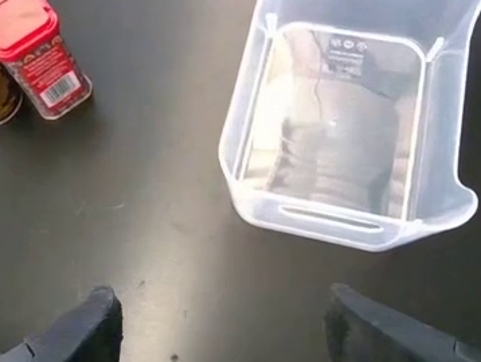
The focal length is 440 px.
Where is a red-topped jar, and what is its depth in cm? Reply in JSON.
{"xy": [11, 15], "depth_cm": 28.6}
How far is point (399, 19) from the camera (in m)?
0.331
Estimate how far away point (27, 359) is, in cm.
6.7
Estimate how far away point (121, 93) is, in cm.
35.9
